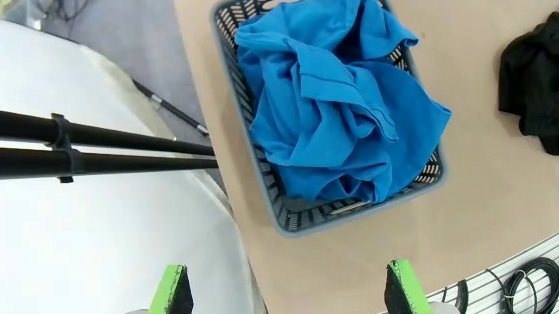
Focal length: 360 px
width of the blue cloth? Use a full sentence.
The blue cloth is approximately 0.199 metres in width.
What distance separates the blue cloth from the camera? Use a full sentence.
Seen from the camera, the blue cloth lies at a depth of 0.380 metres.
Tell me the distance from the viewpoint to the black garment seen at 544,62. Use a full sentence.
The black garment seen at 544,62 is at a depth of 0.478 metres.
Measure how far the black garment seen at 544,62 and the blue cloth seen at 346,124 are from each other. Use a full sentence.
Between the black garment seen at 544,62 and the blue cloth seen at 346,124, the distance is 0.370 metres.
